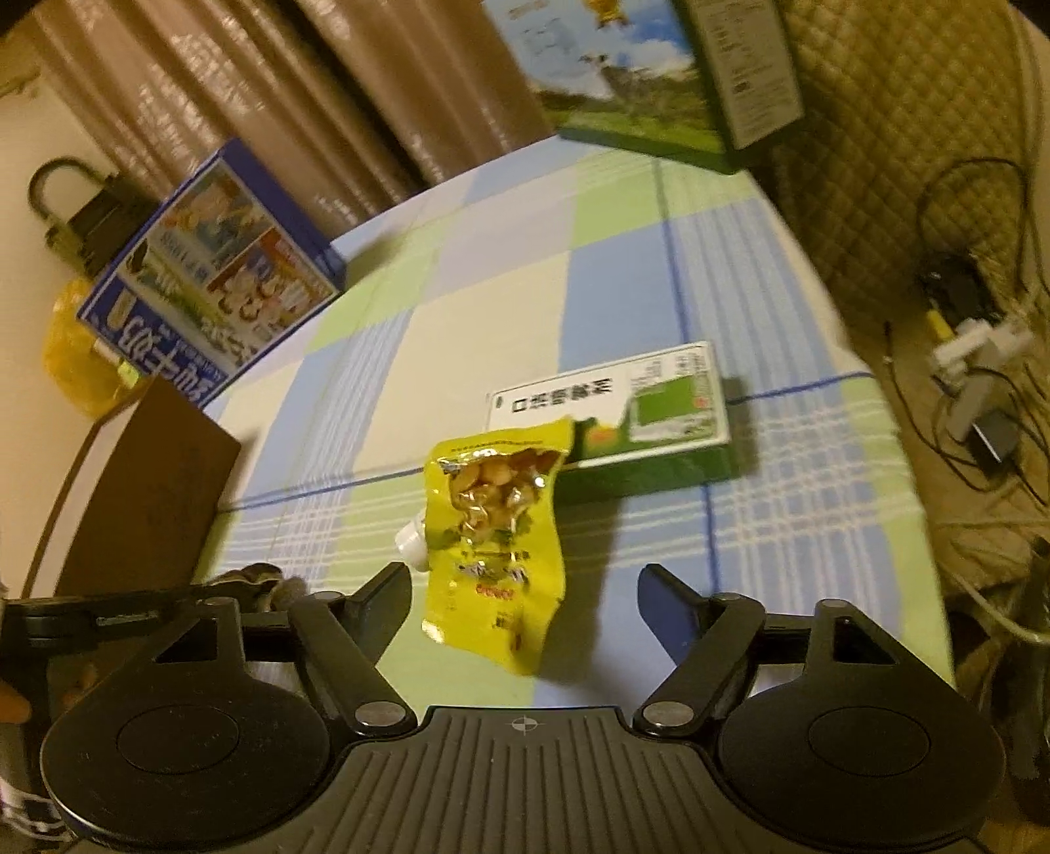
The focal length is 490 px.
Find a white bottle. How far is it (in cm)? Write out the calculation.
Position in the image: (411, 542)
Edge pixels: (408, 522), (413, 570)
Apparent size = √((413 - 408)² + (570 - 522)²) = 48 px
Real size ≈ 2.4 cm
Depth = focal length × real size / apparent size = 490 × 2.4 / 48 = 24.5 cm
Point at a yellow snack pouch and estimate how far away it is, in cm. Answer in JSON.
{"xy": [499, 546], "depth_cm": 20.5}
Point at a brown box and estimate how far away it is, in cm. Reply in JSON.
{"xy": [145, 500], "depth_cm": 32.8}
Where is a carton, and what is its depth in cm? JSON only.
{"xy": [630, 421], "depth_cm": 20.5}
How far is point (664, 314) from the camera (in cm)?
27.1
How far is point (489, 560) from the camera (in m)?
0.21
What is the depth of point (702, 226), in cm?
29.9
